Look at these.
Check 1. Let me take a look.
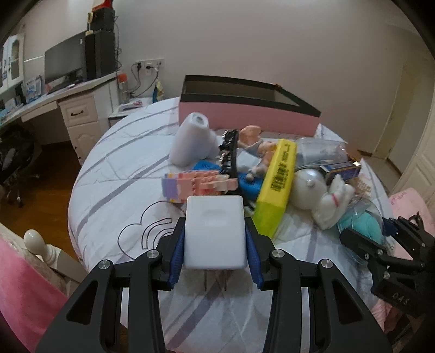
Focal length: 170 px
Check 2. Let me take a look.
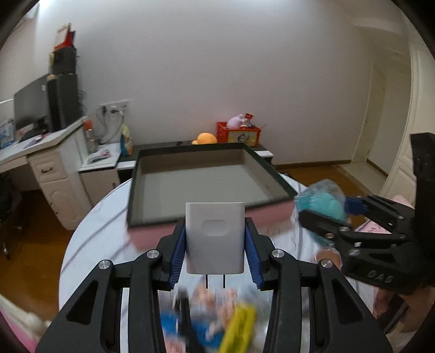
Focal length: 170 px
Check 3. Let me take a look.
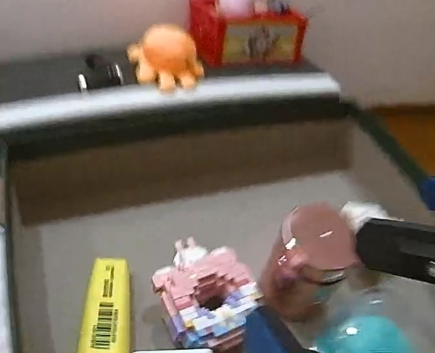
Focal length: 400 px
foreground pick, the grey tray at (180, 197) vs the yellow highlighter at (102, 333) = yellow highlighter
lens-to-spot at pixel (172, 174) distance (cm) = 27.9
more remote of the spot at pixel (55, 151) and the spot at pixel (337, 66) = spot at pixel (337, 66)
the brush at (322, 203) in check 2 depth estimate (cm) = 13.0
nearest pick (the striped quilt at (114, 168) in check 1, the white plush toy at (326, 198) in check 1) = white plush toy
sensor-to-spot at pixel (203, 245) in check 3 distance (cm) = 25.5
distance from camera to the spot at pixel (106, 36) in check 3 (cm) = 115.6
